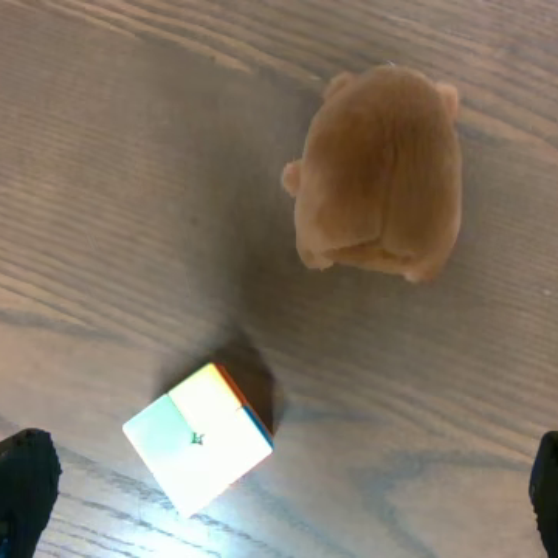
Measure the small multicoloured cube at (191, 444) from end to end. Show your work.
True span: about 5.1 cm
Opposite edges: (153, 473), (247, 404)
Apparent span = sqrt((247 - 153)^2 + (473 - 404)^2) = 117 px
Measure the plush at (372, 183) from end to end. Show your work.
True span: about 9.6 cm
Opposite edges: (372, 70), (372, 268)
Apparent span = 268 - 70 = 198 px
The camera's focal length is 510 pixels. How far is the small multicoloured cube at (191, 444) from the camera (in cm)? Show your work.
Distance from the camera = focal length * true span / apparent span = 510 * 5.1 / 117 = 22.2 cm
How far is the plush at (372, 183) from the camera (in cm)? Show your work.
Distance from the camera = focal length * true span / apparent span = 510 * 9.6 / 198 = 24.7 cm
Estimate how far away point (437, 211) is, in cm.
23.7
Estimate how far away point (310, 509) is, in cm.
26.9
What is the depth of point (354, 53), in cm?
32.5
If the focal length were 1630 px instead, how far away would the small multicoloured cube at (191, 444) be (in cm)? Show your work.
Distance from the camera = focal length * true span / apparent span = 1630 * 5.1 / 117 = 71.1 cm
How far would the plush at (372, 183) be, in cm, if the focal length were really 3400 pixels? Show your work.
Distance from the camera = focal length * true span / apparent span = 3400 * 9.6 / 198 = 164.8 cm
